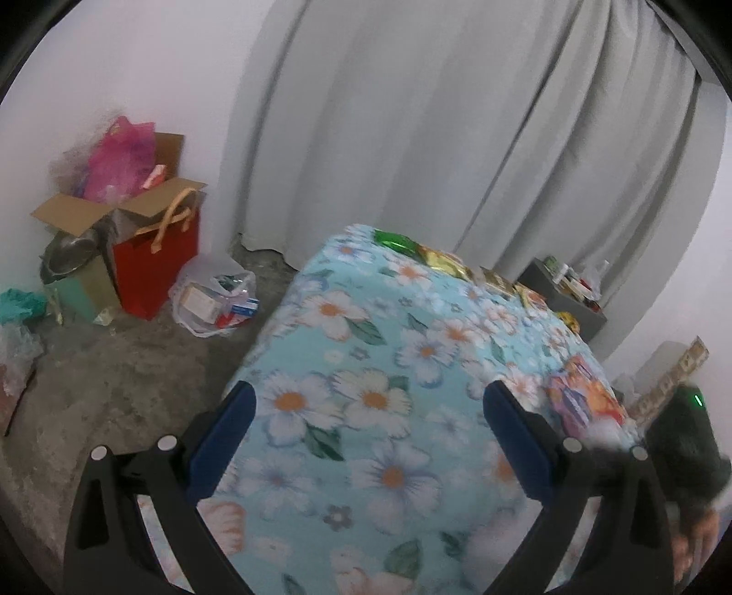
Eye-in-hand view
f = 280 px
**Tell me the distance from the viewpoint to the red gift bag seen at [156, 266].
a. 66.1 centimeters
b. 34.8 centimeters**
a. 66.1 centimeters

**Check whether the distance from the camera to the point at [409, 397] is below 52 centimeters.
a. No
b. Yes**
b. Yes

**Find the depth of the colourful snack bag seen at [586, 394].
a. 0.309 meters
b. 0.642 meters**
a. 0.309 meters

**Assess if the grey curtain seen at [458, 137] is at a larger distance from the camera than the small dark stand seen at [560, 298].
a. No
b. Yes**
a. No

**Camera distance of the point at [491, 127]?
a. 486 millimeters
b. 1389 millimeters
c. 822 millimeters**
c. 822 millimeters

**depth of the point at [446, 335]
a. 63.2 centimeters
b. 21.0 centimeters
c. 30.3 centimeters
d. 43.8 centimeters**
c. 30.3 centimeters

